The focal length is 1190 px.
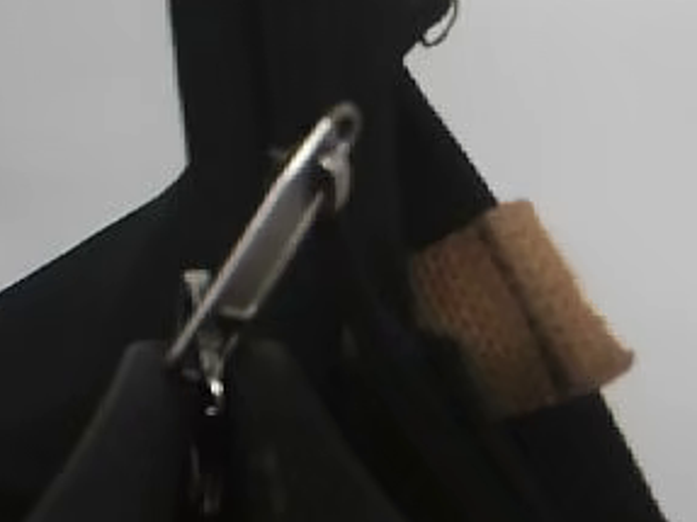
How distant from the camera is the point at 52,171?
0.320 meters

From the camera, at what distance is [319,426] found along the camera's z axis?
0.332 ft

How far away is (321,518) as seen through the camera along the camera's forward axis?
88 mm

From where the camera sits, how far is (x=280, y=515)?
88mm

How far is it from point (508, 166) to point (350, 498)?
0.302 meters

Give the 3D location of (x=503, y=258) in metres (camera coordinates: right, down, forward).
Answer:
(0.020, 0.000, 0.155)

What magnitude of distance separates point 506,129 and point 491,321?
0.787 feet

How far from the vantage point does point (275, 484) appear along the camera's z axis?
0.092 meters

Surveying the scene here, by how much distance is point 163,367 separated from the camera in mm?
111

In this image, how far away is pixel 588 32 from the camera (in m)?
0.416

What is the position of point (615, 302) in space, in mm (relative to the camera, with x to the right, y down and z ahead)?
(83, 13, 386)

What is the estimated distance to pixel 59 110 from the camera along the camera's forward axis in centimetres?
32.6

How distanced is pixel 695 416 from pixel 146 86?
196 millimetres

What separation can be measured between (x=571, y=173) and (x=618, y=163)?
0.064 feet

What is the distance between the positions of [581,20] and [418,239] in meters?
0.277

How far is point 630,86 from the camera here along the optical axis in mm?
417

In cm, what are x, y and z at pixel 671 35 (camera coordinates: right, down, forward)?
(11.3, -8.0, 43.1)
